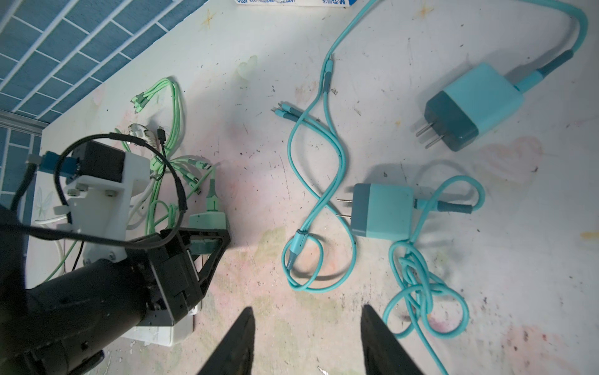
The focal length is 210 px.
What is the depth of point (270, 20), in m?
0.28
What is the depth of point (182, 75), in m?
0.34
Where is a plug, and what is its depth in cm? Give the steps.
Location: (481, 99)
Endpoints: (450, 84), (485, 132)
Size in the image = sqrt((485 - 450)**2 + (132 - 84)**2) = 59 px
Actual size ~ 4.1 cm
Depth = focal length * actual size / size in the image = 210 * 4.1 / 59 = 14.6 cm
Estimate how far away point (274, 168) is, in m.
0.25
